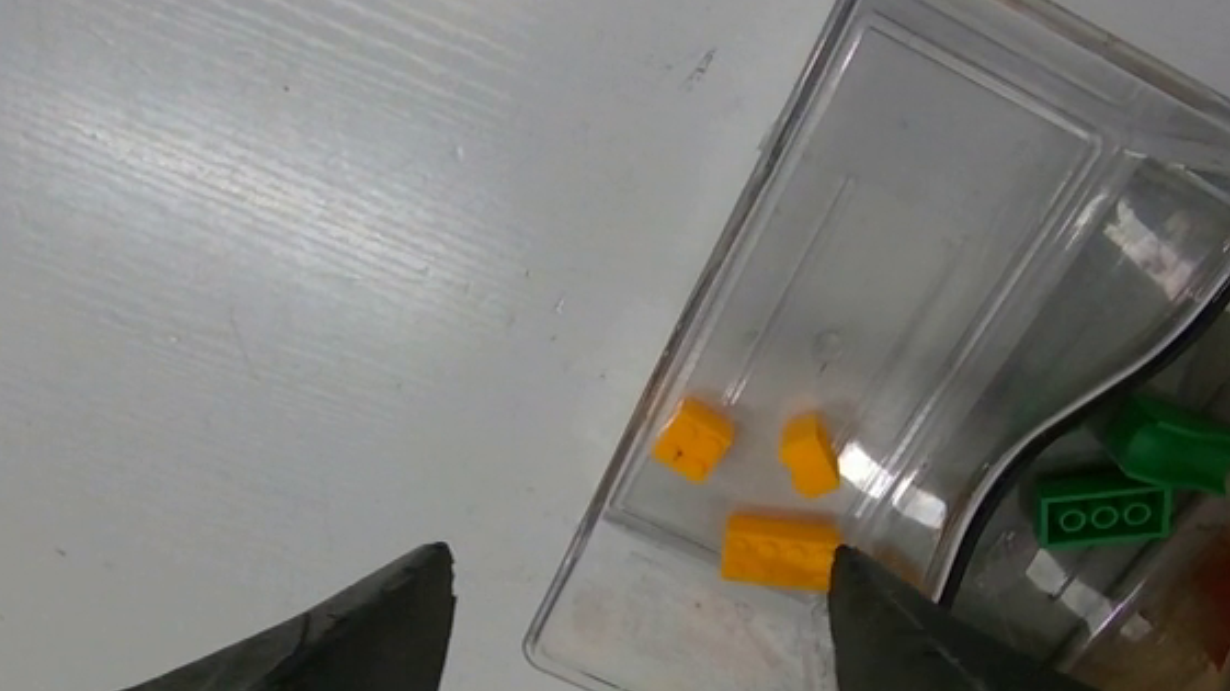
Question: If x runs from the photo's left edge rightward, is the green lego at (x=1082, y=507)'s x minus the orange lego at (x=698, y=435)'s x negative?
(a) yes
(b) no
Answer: b

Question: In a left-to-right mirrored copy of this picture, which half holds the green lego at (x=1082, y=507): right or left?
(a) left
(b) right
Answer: a

